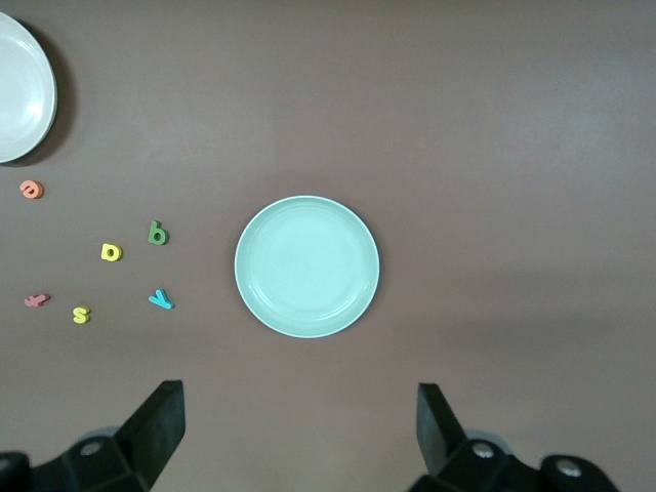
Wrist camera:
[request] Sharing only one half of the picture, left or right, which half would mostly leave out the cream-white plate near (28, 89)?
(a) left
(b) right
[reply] (b) right
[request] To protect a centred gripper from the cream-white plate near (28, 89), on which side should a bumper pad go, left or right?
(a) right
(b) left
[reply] (b) left
